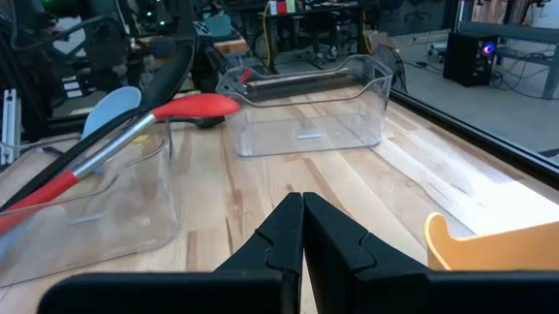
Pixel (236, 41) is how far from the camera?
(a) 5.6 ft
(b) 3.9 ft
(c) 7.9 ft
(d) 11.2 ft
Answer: (a)
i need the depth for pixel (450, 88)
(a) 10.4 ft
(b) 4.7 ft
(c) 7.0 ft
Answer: (a)
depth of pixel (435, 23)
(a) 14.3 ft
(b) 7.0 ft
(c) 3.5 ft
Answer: (a)
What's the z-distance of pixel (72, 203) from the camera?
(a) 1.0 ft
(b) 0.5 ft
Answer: (a)
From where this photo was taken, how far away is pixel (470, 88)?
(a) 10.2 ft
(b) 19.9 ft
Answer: (a)
